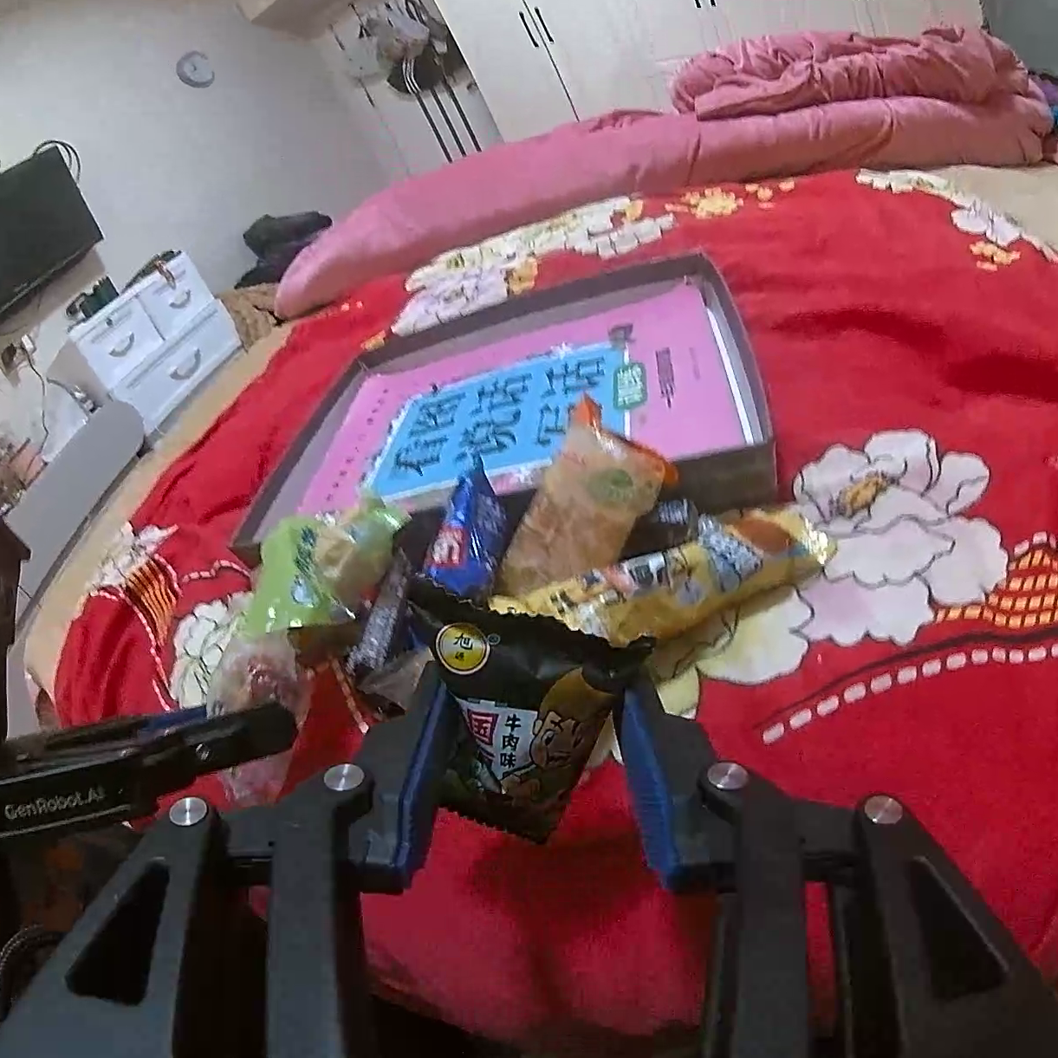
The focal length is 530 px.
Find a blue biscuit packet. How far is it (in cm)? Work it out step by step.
Pixel: (468, 547)
Endpoints: (444, 516), (504, 540)
Apparent span = sqrt((504 - 444)**2 + (540 - 516)**2) = 65 px
Real span ~ 2.5 cm
Distance from the camera = focal length * real span / apparent span = 530 * 2.5 / 65 = 20.4 cm
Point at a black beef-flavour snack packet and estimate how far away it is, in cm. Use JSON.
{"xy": [535, 688], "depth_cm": 9.8}
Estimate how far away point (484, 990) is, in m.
0.12
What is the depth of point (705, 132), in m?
0.54
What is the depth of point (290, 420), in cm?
45.5
